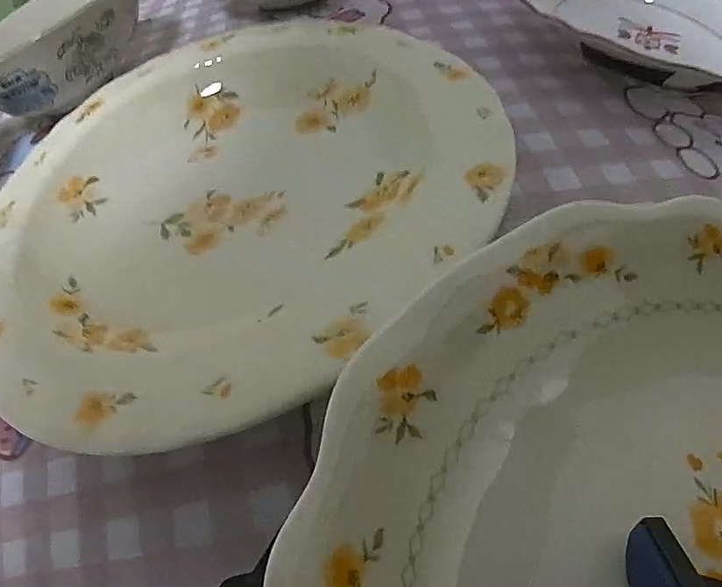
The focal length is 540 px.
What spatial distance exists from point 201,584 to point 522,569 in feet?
0.275

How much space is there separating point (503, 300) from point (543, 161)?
0.345 ft

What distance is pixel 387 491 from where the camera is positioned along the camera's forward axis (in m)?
0.101

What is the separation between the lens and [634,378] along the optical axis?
0.123 meters

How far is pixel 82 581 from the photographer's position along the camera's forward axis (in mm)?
128

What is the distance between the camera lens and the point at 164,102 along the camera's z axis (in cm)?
22.5

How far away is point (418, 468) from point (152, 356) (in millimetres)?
77

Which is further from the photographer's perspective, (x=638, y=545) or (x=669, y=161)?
(x=669, y=161)

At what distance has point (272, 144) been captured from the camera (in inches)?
8.47

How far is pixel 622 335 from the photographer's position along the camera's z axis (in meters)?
0.126

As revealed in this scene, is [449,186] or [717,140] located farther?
[717,140]

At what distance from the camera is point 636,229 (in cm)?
12.5

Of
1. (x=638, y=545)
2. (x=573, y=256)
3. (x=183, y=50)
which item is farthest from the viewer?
(x=183, y=50)

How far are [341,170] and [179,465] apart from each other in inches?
4.55

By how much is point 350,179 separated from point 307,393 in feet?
0.323

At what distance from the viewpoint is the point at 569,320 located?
0.124m

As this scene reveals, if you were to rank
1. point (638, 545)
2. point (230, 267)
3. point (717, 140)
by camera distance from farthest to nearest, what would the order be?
point (717, 140), point (230, 267), point (638, 545)

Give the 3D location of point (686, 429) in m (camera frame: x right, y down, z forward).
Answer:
(0.083, 0.034, 0.117)

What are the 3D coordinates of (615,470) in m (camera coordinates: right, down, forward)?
(0.061, 0.042, 0.114)

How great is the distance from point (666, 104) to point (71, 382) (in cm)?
26.8

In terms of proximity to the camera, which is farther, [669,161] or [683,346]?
[669,161]

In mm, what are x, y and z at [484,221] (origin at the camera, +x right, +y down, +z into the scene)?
(32, -20, 140)

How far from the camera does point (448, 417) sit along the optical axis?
112 mm
